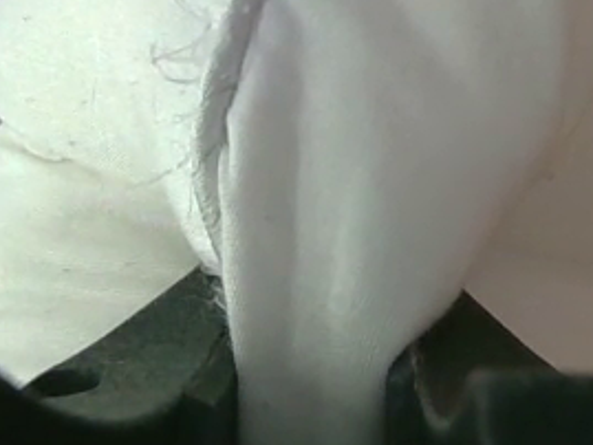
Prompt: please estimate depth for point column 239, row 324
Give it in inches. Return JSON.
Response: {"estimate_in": 3.8}

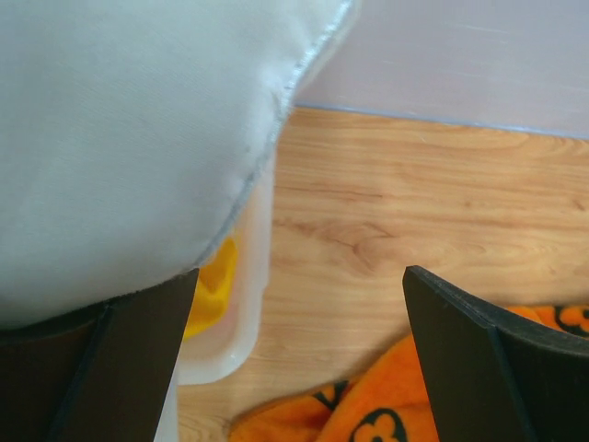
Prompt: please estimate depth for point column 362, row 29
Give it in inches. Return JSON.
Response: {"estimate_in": 11.1}

